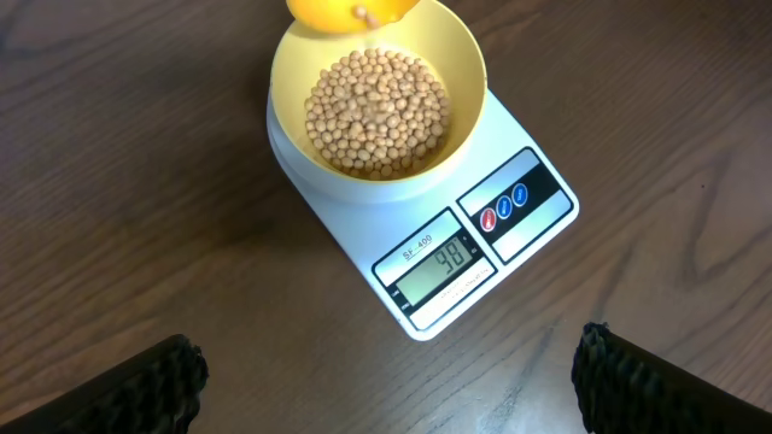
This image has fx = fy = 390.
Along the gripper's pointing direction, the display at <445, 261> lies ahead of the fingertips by 15.3 centimeters.
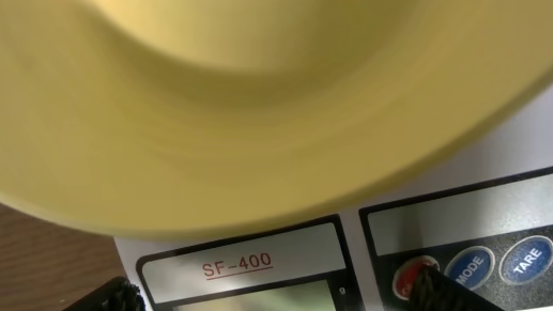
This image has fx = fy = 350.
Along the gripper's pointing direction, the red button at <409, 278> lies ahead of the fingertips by 0.6 centimeters.
